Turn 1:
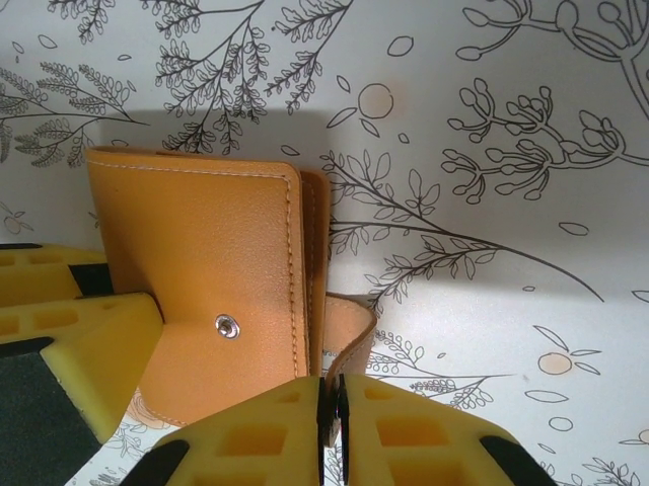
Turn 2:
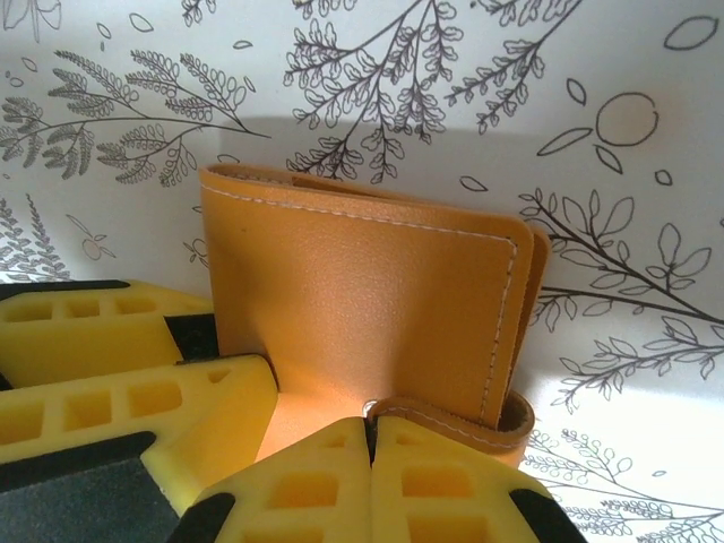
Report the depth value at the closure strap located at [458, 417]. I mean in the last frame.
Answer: Approximately 0.091 m.
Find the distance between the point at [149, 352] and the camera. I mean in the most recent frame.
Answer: Around 0.119 m.
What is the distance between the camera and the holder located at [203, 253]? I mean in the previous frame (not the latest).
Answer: It's roughly 0.115 m from the lens.
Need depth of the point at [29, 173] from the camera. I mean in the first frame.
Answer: Roughly 0.149 m from the viewpoint.
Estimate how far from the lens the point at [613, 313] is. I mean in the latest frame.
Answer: Maybe 0.088 m.
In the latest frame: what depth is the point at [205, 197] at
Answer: It's roughly 0.098 m from the lens.
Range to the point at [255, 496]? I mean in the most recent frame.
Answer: It's about 0.062 m away.
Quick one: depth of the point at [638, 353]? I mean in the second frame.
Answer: Approximately 0.089 m.
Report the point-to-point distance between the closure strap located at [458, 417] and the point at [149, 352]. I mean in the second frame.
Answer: Close to 0.083 m.
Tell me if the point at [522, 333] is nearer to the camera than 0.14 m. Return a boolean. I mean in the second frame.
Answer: true
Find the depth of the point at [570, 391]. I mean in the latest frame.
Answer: About 0.099 m from the camera.
